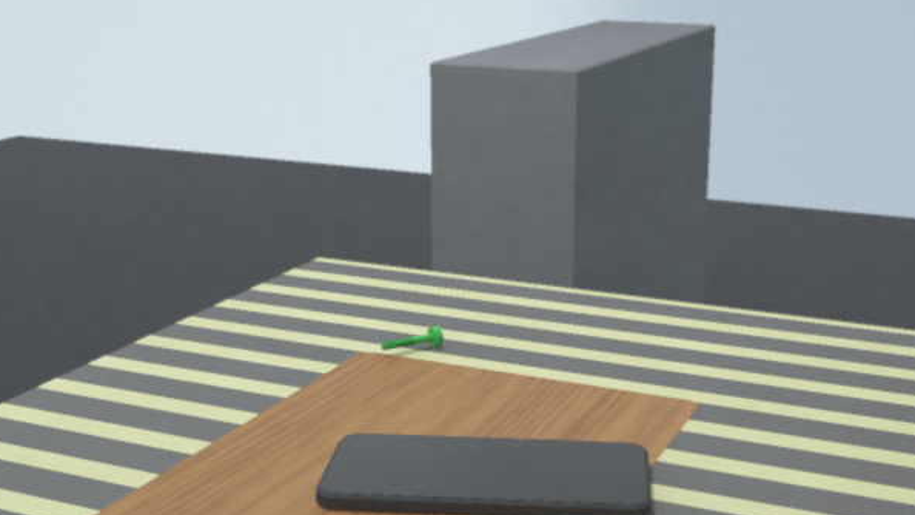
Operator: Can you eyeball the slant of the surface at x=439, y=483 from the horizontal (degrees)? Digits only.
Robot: 0
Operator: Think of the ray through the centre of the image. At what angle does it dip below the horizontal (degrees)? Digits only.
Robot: 15
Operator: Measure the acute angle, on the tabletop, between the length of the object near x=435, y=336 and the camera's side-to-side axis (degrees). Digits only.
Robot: 30
